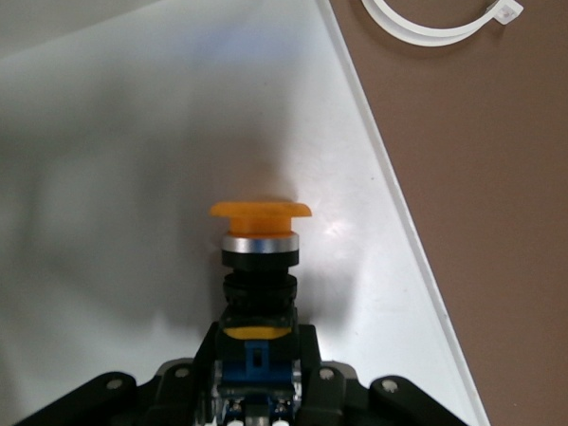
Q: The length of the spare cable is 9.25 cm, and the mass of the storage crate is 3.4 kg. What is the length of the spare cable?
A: The length of the spare cable is 9.25 cm.
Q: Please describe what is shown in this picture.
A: A black robotic gripper is positioned at an orange-topped object with a silver ring and a black body, above a shiny light-coloured surface beside a brown area with a curved white item.
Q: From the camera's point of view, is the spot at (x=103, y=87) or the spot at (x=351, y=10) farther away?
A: The spot at (x=351, y=10)
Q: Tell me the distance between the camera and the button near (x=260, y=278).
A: About 4.9 in
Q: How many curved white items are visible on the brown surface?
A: One.
